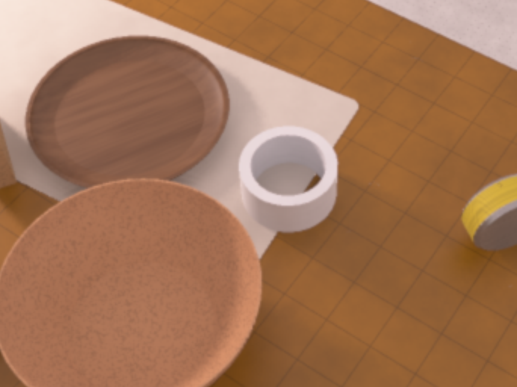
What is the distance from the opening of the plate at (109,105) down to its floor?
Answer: 1.3 cm
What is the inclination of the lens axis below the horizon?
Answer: 55°
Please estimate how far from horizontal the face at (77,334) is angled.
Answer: 0°
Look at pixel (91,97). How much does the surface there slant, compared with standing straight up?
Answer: 90°
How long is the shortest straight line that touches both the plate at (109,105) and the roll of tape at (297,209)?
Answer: 4.2 cm
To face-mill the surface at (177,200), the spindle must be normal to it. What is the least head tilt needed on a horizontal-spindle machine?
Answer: 21°
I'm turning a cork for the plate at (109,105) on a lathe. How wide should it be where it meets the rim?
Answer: 21.0 cm
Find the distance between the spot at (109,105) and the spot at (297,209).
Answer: 26.7 cm
